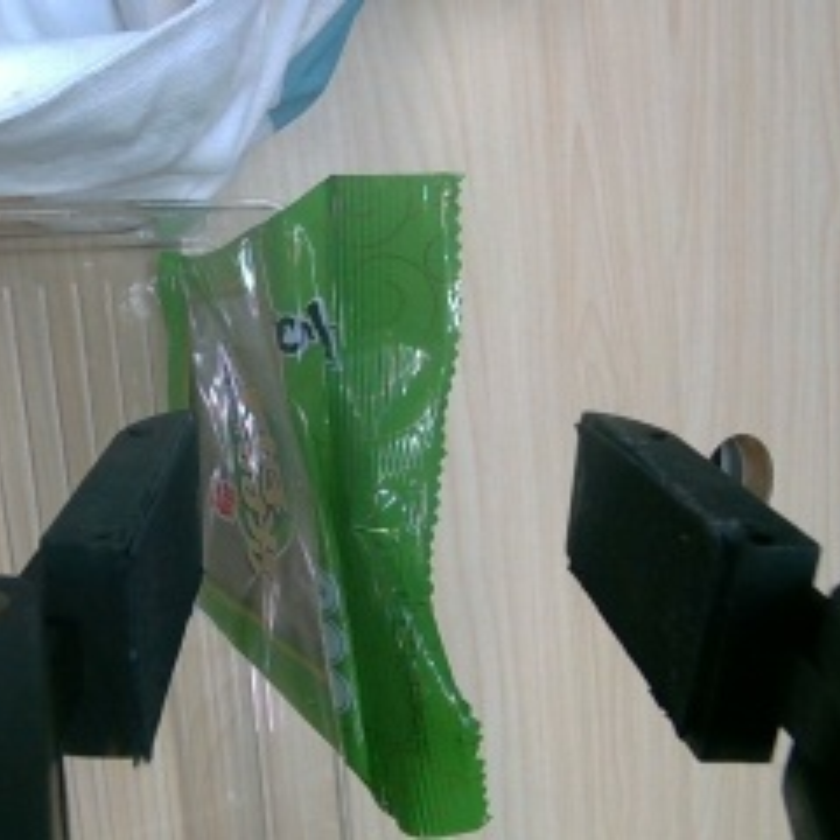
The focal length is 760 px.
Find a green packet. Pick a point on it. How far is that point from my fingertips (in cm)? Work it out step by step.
Where the fingertips would meet: pixel (381, 463), depth ≈ 11.2 cm
Green packet: pixel (313, 313), depth ≈ 13.0 cm
Ahead = object depth - fingertip depth = 13.0 - 11.2 = 1.8 cm
Right of the fingertips ≈ -1.0 cm
Down from the fingertips ≈ -2.5 cm
Total distance = √(ahead² + right² + down²) = √(1.8² + (-1.0)² + (-2.5)²) = 3.2 cm
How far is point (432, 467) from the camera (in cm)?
13.4
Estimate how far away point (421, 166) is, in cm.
28.8
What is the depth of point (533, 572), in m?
0.325
